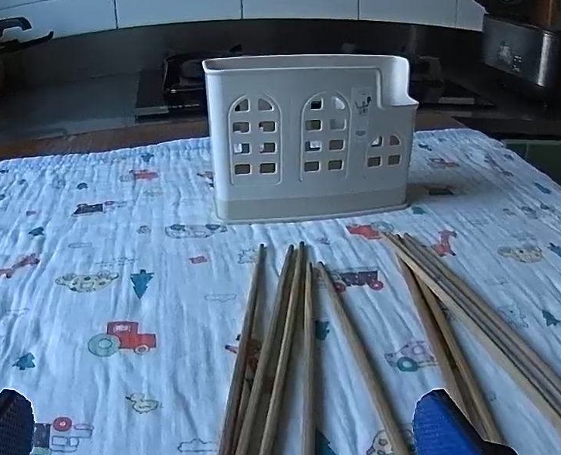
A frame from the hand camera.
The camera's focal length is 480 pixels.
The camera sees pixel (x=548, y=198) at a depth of 0.520 meters.
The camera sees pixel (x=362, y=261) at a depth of 0.380 meters.
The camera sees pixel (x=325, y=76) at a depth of 0.384 meters.
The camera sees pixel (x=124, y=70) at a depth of 1.152 meters.
